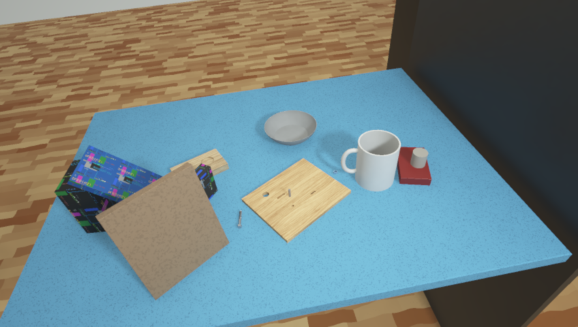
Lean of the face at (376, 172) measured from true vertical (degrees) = 0
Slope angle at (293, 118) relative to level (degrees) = 50
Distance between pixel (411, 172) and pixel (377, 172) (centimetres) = 11
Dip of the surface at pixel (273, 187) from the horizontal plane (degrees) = 0
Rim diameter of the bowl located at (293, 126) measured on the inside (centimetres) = 14
